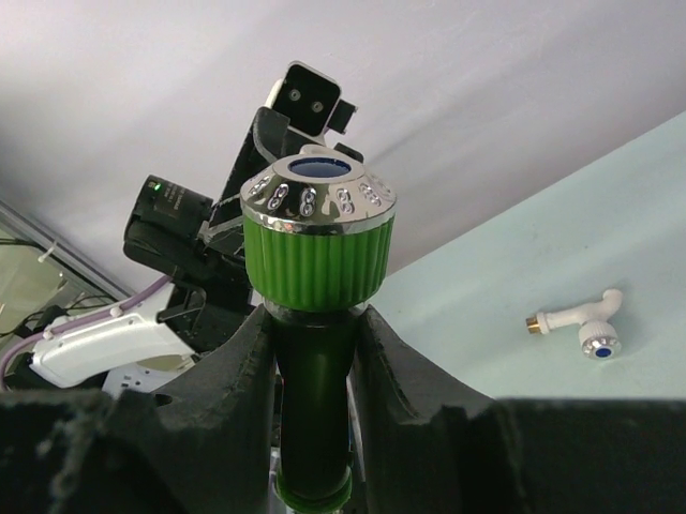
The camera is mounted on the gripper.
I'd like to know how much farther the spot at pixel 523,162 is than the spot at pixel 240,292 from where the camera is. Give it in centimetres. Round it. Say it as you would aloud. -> Thirty-seven centimetres
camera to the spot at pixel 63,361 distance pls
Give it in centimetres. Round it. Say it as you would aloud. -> Forty-four centimetres
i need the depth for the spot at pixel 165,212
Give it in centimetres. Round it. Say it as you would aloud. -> Thirty-three centimetres
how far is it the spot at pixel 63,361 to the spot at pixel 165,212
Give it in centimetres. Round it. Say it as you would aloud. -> Twenty-three centimetres
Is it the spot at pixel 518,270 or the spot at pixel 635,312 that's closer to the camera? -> The spot at pixel 635,312
